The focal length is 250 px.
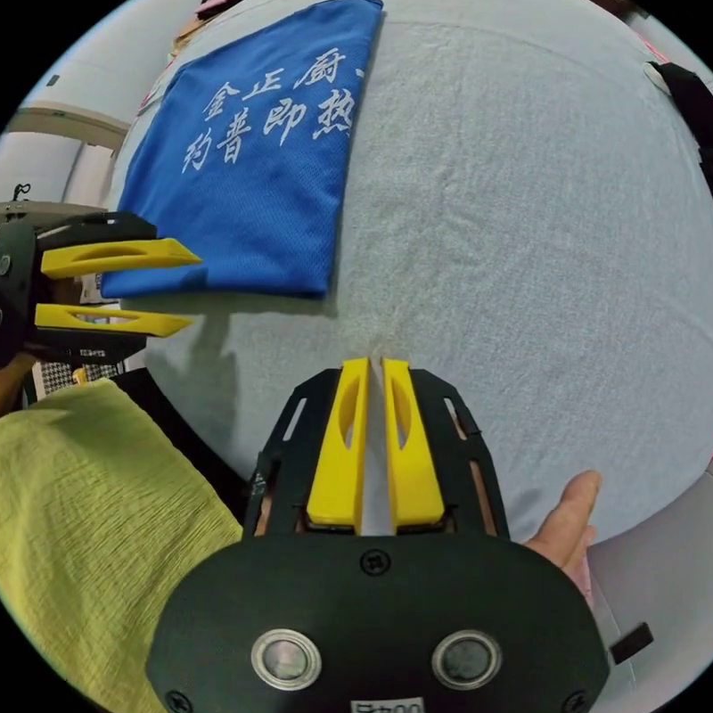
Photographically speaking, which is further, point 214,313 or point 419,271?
point 214,313

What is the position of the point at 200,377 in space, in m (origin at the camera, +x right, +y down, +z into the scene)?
(-0.197, 0.023, 0.280)

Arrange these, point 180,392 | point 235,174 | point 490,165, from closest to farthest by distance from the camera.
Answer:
point 490,165 < point 235,174 < point 180,392

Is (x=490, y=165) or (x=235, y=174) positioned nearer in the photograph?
(x=490, y=165)

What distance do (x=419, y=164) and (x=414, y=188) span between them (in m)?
0.028

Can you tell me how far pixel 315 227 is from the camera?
8.24 inches

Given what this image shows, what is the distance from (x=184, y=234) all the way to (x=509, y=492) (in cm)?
46.9

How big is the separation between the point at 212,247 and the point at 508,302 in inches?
11.80

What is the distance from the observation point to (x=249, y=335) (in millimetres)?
251

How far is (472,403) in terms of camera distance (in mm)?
208

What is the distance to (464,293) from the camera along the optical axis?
19.9 centimetres

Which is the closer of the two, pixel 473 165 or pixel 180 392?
pixel 473 165

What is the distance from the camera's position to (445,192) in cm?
18.9

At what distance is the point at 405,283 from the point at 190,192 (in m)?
0.284

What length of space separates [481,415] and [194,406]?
13.54 inches

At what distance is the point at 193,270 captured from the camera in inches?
9.46

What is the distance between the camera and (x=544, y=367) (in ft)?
0.616

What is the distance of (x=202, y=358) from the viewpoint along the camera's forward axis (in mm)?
274

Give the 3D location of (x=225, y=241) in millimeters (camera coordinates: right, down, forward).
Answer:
(-138, -120, 230)

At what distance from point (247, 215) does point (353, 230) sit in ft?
0.369

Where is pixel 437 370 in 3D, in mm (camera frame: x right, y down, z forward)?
(71, 12, 211)

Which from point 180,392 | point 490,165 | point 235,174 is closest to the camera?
point 490,165

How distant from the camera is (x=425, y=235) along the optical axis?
0.655 feet
